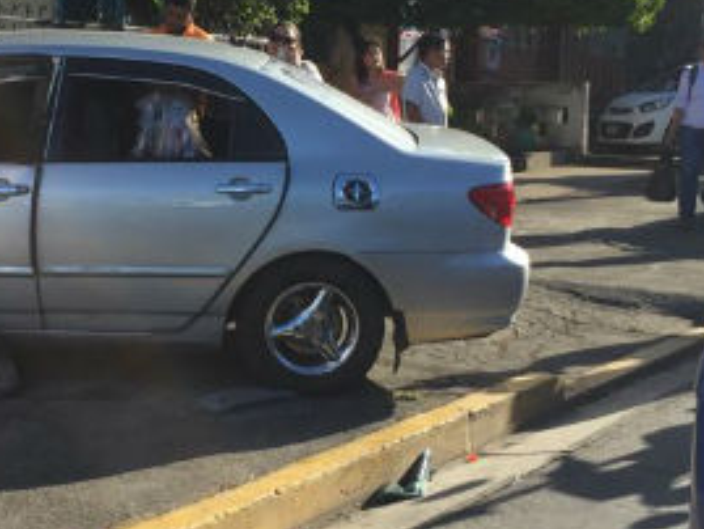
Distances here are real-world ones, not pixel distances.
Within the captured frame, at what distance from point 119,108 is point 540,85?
58.6 feet

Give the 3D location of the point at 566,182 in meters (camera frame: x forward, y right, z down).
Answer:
(18.02, 2.80, -1.09)

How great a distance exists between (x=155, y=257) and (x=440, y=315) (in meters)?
1.31

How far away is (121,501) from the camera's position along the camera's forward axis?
15.8 ft

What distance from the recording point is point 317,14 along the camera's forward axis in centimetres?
1757

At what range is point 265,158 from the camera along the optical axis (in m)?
5.95

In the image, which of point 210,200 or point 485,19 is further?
point 485,19

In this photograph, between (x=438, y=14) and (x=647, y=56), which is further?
(x=647, y=56)

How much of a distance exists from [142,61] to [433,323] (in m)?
1.76

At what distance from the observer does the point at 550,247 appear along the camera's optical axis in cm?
1135

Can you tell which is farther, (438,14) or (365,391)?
(438,14)

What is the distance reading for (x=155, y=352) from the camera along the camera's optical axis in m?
6.93

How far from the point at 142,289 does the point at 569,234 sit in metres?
7.01

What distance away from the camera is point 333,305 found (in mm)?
6062

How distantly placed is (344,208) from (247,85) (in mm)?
723

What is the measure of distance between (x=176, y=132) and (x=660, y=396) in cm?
288

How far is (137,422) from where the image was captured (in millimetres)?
5702

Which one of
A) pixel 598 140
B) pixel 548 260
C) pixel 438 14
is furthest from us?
pixel 598 140

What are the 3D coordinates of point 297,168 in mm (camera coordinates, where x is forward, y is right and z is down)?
(5943, -244, -423)

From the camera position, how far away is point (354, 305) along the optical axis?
238 inches

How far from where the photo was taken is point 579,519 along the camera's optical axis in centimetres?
508

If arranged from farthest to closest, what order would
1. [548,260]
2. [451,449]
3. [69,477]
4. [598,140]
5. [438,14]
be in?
[598,140]
[438,14]
[548,260]
[451,449]
[69,477]

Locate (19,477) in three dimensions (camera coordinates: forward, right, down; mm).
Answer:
(4995, -1252, 807)
